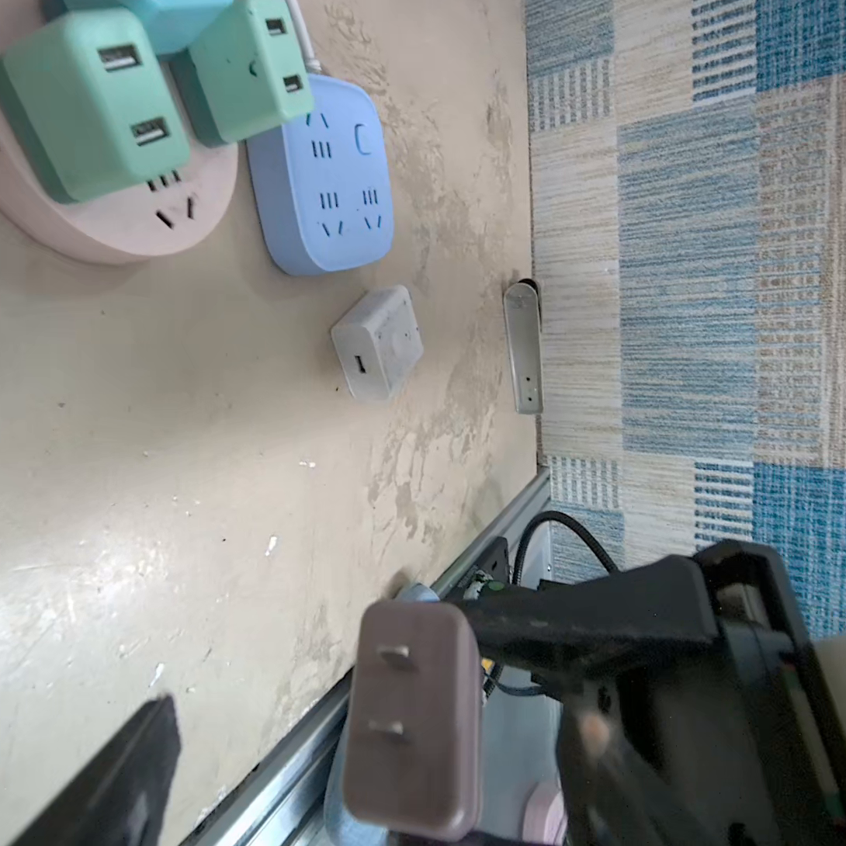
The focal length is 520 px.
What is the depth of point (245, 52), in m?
0.187
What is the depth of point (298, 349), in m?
0.313
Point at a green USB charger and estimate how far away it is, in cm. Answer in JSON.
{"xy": [80, 88], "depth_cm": 13.6}
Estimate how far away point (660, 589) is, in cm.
13.8
